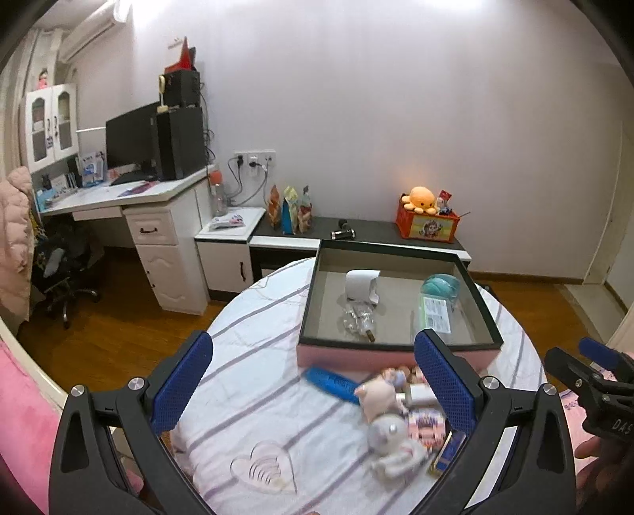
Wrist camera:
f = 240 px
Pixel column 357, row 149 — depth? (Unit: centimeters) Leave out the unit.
121.3
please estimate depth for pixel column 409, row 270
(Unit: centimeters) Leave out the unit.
45.1
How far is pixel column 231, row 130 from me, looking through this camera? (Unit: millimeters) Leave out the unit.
1190
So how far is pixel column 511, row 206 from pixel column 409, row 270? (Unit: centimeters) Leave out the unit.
150.6
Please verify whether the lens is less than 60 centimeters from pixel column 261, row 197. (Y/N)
N
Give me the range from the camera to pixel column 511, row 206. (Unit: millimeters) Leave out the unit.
1253
